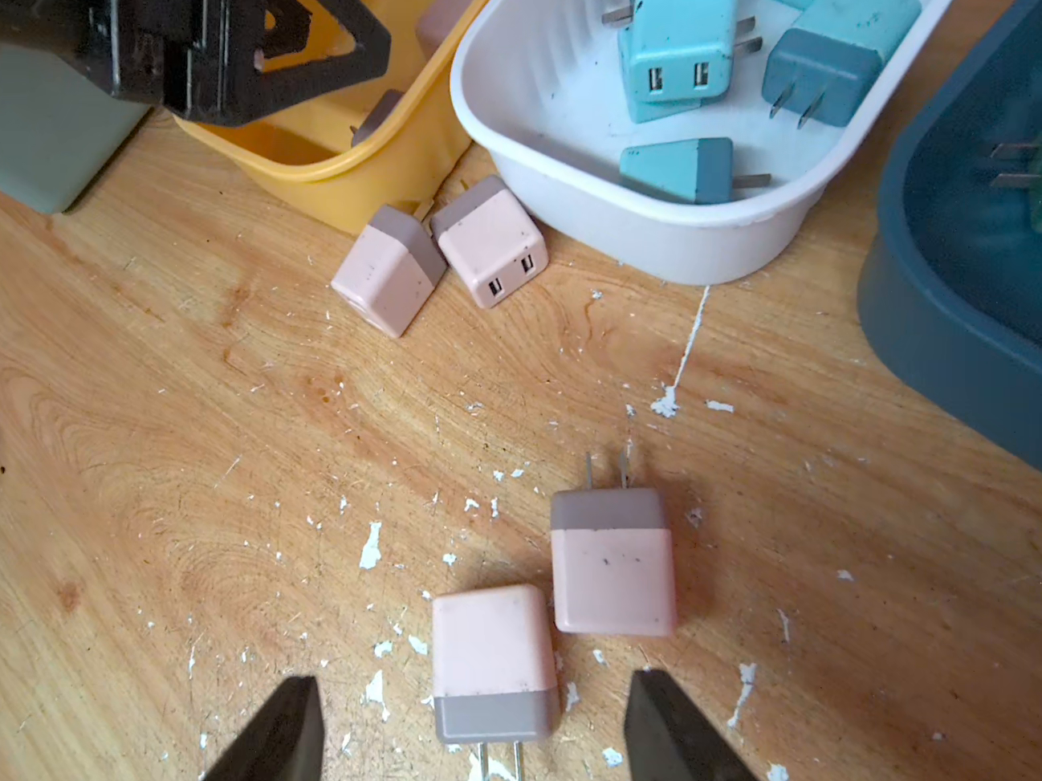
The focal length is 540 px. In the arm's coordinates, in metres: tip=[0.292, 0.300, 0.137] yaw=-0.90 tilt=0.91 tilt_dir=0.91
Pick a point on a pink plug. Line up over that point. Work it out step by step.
Pink plug: pixel (494, 662)
Going straight down, the gripper lands at: (570, 675)
Offset right in the image ≈ -0.023 m
Offset up in the image ≈ 0.004 m
Image right, in the arm's axes = (cos(yaw), sin(yaw)) = (cos(-0.90), sin(-0.90)) = (0.622, -0.783)
Image up, in the arm's axes = (-sin(yaw), cos(yaw)) = (0.783, 0.622)
Move = offset right × image right + offset up × image up = -0.023 × (0.622, -0.783) + 0.004 × (0.783, 0.622) = (-0.011, 0.020) m
New position = tip + move = (0.292, 0.300) + (-0.011, 0.020) = (0.281, 0.320) m
Length of the move = √((-0.011)² + 0.020²) = 0.023 m
Lined up before the move (within 0.02 m)? 0.023 ≥ 0.02, so no
